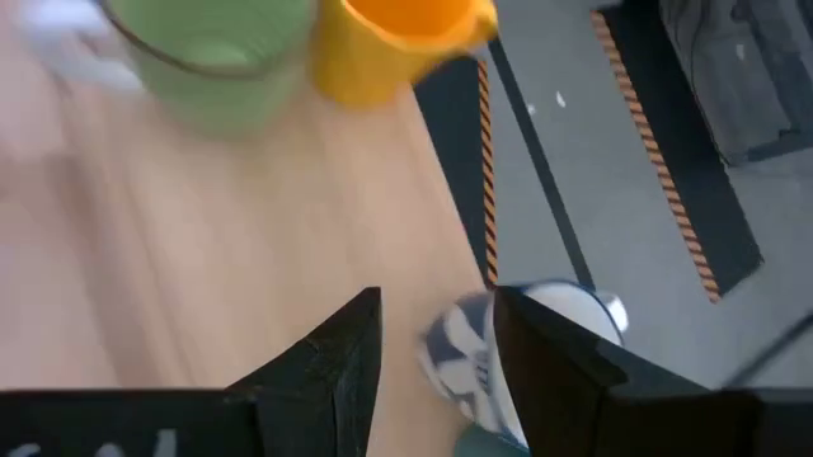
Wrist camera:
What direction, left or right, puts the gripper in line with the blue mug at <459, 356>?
Relative to my fingers, the blue mug at <459, 356> is on my right.

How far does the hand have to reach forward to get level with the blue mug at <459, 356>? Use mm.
Along the gripper's pointing direction, the blue mug at <459, 356> lies ahead of the fingertips by 76mm.

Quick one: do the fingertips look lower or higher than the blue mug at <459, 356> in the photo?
In the photo, the fingertips appear higher than the blue mug at <459, 356>.

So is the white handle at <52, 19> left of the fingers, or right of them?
The side of the gripper that the white handle at <52, 19> is on is the left.

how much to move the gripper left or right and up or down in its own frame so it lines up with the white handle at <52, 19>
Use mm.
Aligning the claw with the white handle at <52, 19> in gripper coordinates takes 150mm left and 77mm up.

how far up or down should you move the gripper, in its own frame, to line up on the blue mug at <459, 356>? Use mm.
In the tool frame, the vertical correction needed to align with the blue mug at <459, 356> is 76mm down.

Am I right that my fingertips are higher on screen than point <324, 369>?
Yes.

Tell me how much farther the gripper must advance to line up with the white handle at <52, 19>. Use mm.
Counting only the direction the gripper points, the white handle at <52, 19> is ahead of the jaw tips by 86mm.

